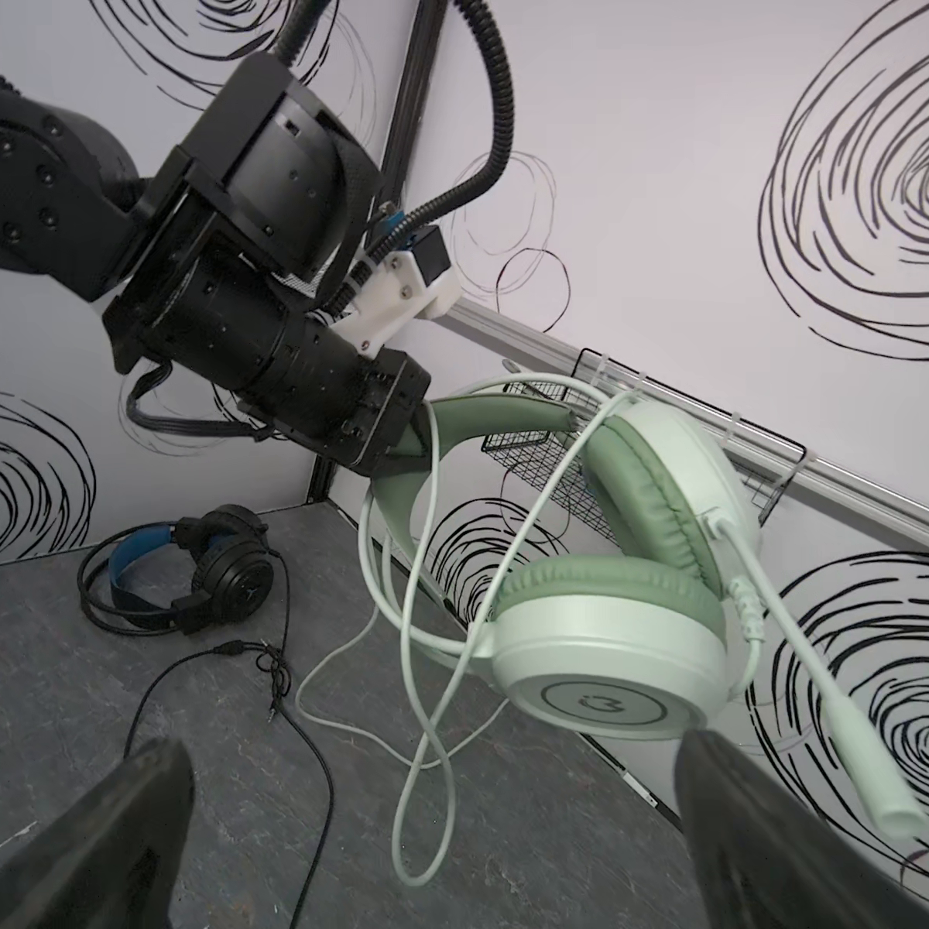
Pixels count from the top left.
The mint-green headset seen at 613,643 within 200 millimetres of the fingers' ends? Yes
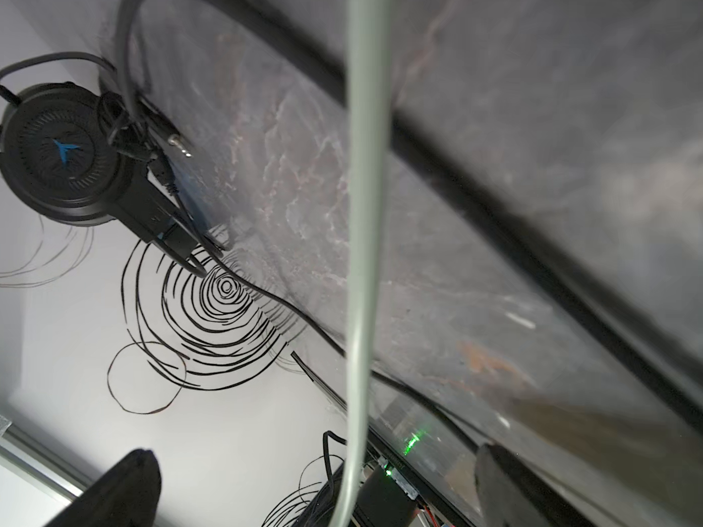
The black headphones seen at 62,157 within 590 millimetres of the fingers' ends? Yes
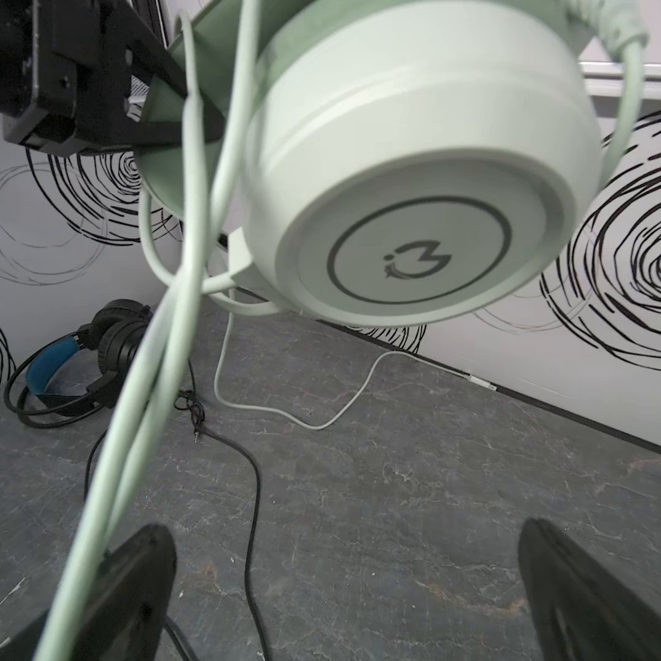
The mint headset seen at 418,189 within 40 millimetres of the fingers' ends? No
